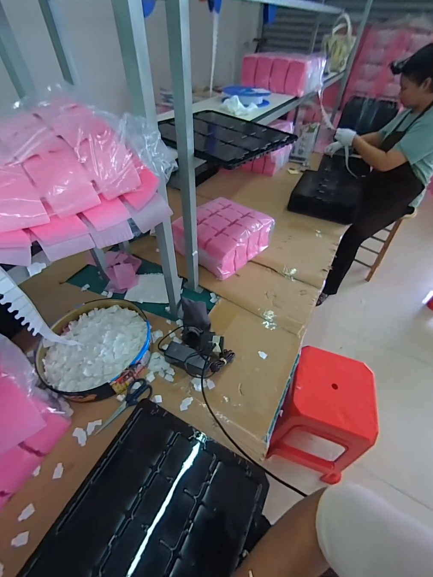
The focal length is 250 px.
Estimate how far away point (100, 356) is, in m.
0.703
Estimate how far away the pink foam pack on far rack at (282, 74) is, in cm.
126.6
